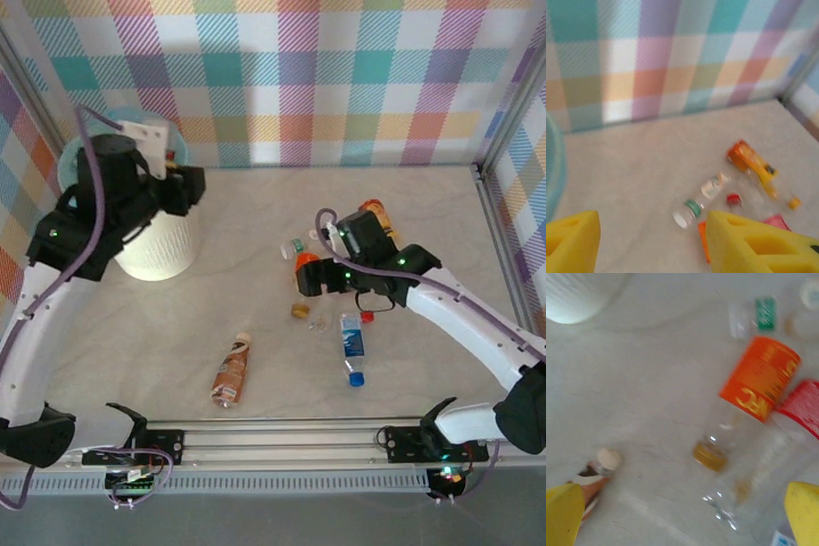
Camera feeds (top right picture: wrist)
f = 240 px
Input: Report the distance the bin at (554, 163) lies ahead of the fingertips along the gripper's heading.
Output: 0.137 metres.
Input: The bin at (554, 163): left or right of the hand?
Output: Left.
